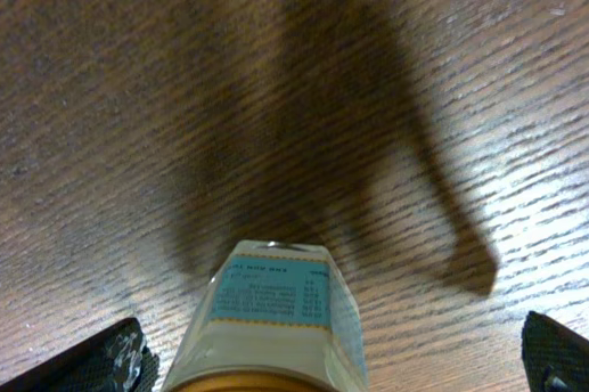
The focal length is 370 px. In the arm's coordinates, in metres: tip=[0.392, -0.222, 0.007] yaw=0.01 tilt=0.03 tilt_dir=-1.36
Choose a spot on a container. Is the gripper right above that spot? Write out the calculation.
Container: at (270, 353)
Going straight down, the gripper lands at: (318, 301)
Offset right in the image ≈ -0.008 m
Offset up in the image ≈ 0.021 m (measured parallel to the ground, though from here the point appears below the landing spot)
Image right, in the arm's axes = (cos(yaw), sin(yaw)) = (cos(0.01), sin(0.01)) = (1.000, 0.010)
Image up, in the arm's axes = (-sin(yaw), cos(yaw)) = (-0.010, 1.000)
Move = offset right × image right + offset up × image up = -0.008 × (1.000, 0.010) + 0.021 × (-0.010, 1.000) = (-0.008, 0.021) m
New position = tip + move = (0.392, -0.222) + (-0.008, 0.021) = (0.384, -0.201) m
Distance to move = √((-0.008)² + 0.021²) = 0.022 m
Lined up (within 0.02 m)? 0.022 ≥ 0.02, so no
